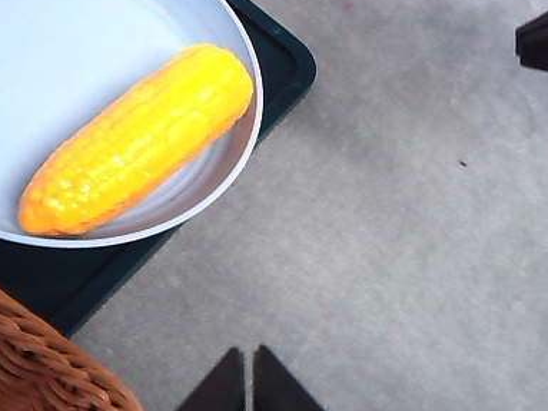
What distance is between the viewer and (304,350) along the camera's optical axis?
1.057ft

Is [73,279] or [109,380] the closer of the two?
[109,380]

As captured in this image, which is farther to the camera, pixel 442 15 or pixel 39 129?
pixel 442 15

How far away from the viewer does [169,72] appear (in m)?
0.326

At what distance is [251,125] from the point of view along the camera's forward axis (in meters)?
0.344

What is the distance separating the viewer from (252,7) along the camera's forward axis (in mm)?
419

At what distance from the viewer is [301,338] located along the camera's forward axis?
325 mm

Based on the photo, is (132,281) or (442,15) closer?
(132,281)

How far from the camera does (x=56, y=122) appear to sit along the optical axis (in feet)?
1.101

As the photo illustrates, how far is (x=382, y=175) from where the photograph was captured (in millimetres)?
393

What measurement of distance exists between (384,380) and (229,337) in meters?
0.082

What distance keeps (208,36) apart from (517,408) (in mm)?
265

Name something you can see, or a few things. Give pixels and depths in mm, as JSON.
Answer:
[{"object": "orange-yellow corn", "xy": [139, 139], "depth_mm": 298}, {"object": "flat black tray", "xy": [282, 66], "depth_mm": 406}]

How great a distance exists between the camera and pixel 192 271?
1.066 ft

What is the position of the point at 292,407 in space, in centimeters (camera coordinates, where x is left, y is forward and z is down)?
(-0.3, 9.5, 3.0)

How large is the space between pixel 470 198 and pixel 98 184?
233 millimetres

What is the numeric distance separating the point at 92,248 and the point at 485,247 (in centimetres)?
22.8

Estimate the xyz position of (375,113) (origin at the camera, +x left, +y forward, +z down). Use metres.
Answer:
(-0.065, 0.416, -0.058)
